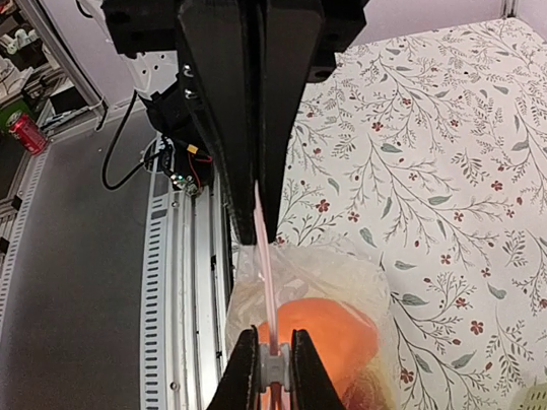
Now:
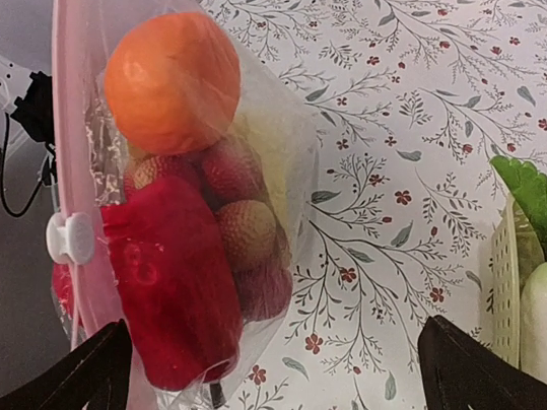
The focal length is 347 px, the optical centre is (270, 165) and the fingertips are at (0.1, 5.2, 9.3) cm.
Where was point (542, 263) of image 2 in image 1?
out of view
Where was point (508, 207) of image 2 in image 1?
out of view
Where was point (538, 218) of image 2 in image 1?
out of view
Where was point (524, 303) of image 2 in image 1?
out of view
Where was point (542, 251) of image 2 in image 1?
out of view
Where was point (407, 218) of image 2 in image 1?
[472, 347]
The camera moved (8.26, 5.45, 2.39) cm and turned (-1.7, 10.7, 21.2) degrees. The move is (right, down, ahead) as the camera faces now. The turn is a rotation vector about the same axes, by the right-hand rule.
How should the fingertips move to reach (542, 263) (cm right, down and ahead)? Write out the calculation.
Match in image 1: out of view, so can't triangulate
Estimated depth: about 20.9 cm
Right of the camera: about 21.7 cm
Down from the camera: about 7.8 cm
From the fingertips = (right, down, depth) - fingertips = (21.7, 7.8, 20.9) - (0.1, 5.2, 9.3) = (21.6, 2.6, 11.6) cm
If I closed now, would that point be between the fingertips? no
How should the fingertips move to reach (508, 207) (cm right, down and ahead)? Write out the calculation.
Match in image 1: out of view, so can't triangulate
Estimated depth: about 21.8 cm
Right of the camera: about 18.0 cm
Down from the camera: about 3.2 cm
From the fingertips = (right, down, depth) - fingertips = (18.0, 3.2, 21.8) - (0.1, 5.2, 9.3) = (17.9, -2.0, 12.5) cm
If I closed now, would that point be between the fingertips? no
